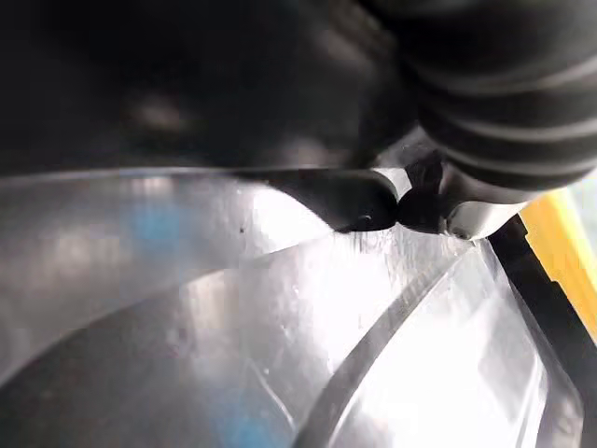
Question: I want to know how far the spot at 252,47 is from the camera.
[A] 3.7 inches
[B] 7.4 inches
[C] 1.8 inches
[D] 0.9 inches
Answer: C

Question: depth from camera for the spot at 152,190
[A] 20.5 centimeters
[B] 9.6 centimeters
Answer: B

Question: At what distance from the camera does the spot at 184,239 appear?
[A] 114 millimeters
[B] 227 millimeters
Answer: A

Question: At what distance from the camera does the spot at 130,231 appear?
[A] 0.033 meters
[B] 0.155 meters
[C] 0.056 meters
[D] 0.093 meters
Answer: D

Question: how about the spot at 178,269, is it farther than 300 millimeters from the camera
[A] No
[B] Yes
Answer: A

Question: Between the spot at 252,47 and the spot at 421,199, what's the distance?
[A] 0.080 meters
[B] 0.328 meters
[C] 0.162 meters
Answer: A

